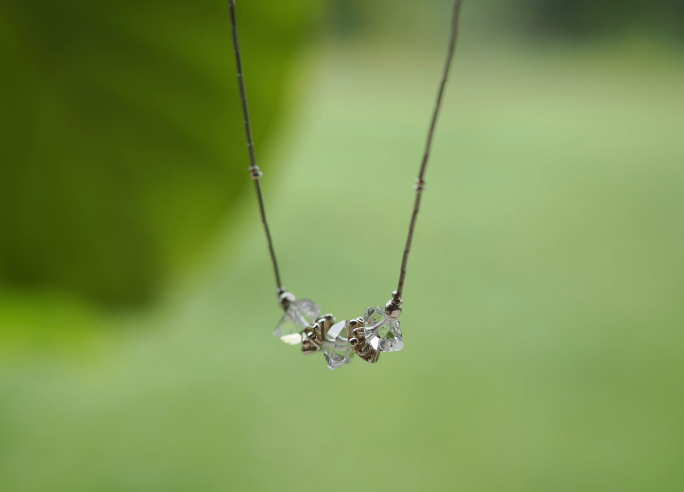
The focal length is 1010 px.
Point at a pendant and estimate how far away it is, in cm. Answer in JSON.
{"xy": [341, 332], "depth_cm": 19.9}
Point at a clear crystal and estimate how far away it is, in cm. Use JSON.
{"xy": [337, 346], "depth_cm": 19.9}
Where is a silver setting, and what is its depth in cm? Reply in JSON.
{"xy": [362, 341], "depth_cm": 19.7}
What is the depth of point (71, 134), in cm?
23.1
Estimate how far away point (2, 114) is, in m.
0.224
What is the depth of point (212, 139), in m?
0.252
